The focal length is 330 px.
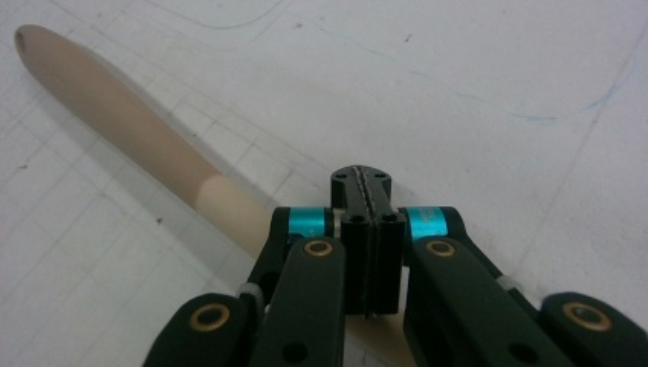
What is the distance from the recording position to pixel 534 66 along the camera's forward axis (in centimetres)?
12.4

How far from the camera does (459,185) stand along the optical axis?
11.3 cm

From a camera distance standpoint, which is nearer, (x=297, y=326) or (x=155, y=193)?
(x=297, y=326)

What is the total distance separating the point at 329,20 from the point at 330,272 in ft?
0.392

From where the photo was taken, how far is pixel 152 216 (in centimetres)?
12.2

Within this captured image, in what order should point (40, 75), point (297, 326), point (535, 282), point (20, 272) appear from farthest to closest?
point (40, 75) > point (20, 272) > point (535, 282) > point (297, 326)

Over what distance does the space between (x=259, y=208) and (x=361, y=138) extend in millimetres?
45

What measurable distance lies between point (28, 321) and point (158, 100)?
0.093 metres

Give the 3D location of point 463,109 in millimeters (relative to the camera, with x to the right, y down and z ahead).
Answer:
(52, -27, 122)

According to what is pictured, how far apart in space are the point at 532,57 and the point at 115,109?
160mm

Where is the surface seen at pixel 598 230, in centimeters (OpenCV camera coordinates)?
(8.6, 1.5, 10.3)

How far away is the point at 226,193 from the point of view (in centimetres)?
11.0

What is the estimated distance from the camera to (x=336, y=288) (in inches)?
2.25

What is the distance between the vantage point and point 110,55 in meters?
0.152

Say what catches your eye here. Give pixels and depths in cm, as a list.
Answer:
- handle [130,130]: 12.1 cm

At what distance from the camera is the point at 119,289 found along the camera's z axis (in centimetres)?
11.5

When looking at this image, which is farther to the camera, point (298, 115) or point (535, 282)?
point (298, 115)

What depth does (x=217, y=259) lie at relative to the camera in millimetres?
114
